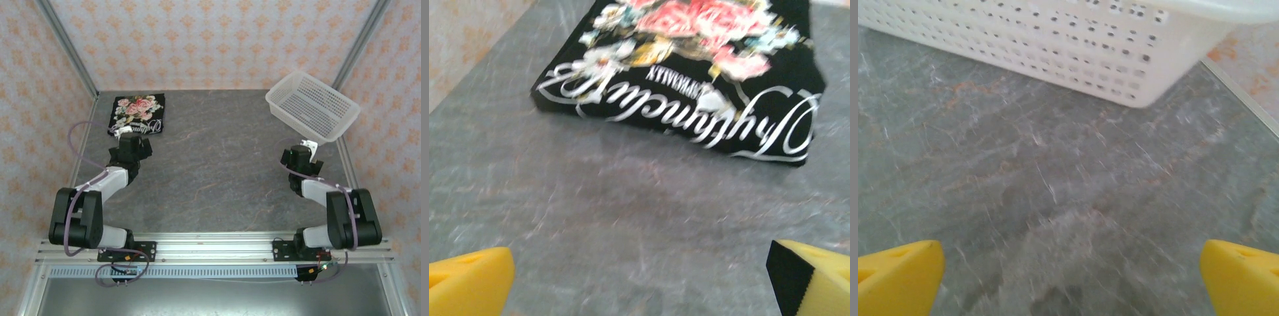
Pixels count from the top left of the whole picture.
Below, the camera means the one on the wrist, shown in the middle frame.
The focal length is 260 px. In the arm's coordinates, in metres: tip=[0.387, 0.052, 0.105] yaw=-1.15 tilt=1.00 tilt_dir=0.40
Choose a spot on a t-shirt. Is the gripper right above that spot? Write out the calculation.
T-shirt: at (692, 72)
Going straight down, the gripper lands at: (636, 282)
Gap right in the image ≈ 0.043 m
Gap up in the image ≈ 0.143 m
Image right, in the arm's axes = (cos(yaw), sin(yaw)) = (cos(-1.15), sin(-1.15)) = (0.408, -0.913)
Image up, in the arm's axes = (-sin(yaw), cos(yaw)) = (0.913, 0.408)
Move = gap right × image right + gap up × image up = 0.043 × (0.408, -0.913) + 0.143 × (0.913, 0.408) = (0.148, 0.019) m
Target = tip + move = (0.387, 0.052) + (0.148, 0.019) = (0.535, 0.071) m
Distance to move = √(0.148² + 0.019²) = 0.149 m
Lined up (within 0.02 m)? 0.149 ≥ 0.02, so no
